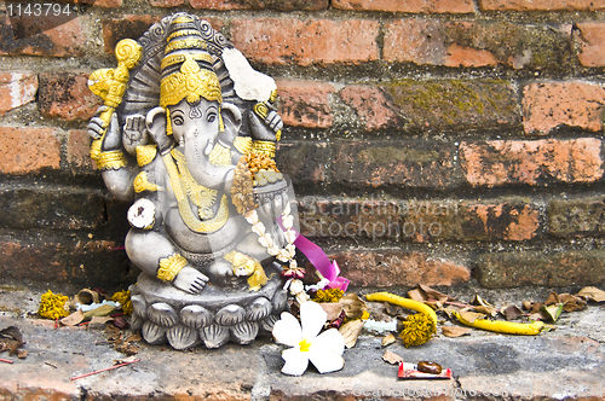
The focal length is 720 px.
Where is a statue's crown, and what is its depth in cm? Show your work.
Location: (186, 65)
Opposite edges: (182, 16), (191, 102)
Apparent size = √((191 − 182)² + (102 − 16)²) = 86 px
Real size ≈ 8.5 cm
Distance from the camera = focal length × real size / apparent size = 720 × 8.5 / 86 = 71.2 cm
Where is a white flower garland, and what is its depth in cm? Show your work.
Location: (269, 240)
Opposite edges: (253, 210), (295, 267)
Apparent size = √((295 − 253)² + (267 − 210)²) = 71 px
Real size ≈ 7.0 cm
Distance from the camera = focal length × real size / apparent size = 720 × 7.0 / 71 = 71.0 cm
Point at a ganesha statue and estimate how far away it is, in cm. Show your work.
Location: (195, 182)
Opposite edges: (166, 18), (222, 344)
Apparent size = √((222 − 166)² + (344 − 18)²) = 331 px
Real size ≈ 33.0 cm
Distance from the camera = focal length × real size / apparent size = 720 × 33.0 / 331 = 71.8 cm
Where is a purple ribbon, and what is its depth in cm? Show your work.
Location: (318, 260)
Opposite edges: (278, 218), (346, 288)
Apparent size = √((346 − 278)² + (288 − 218)²) = 98 px
Real size ≈ 10.7 cm
Distance from the camera = focal length × real size / apparent size = 720 × 10.7 / 98 = 78.6 cm
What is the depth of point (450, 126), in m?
0.822
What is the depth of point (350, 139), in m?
0.819
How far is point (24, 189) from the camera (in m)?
0.803
